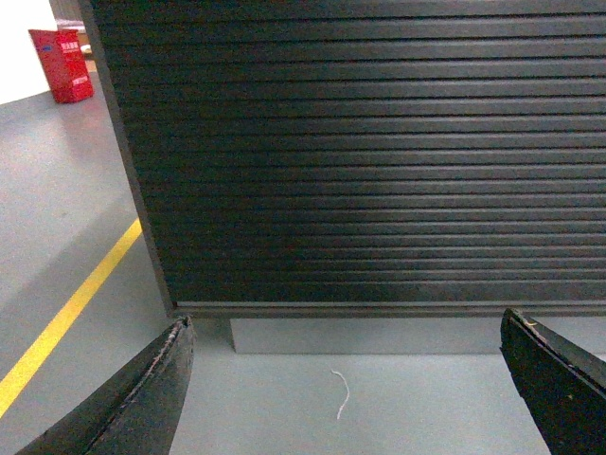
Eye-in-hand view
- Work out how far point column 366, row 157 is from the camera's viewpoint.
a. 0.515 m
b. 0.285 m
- a
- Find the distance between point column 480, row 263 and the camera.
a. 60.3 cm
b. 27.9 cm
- a
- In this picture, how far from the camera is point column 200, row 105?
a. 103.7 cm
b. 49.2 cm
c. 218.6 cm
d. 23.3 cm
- b
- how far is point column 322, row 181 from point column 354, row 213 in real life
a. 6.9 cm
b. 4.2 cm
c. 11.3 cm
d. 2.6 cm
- a
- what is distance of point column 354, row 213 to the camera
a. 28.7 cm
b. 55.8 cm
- b
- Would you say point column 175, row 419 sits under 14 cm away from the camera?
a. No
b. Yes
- b
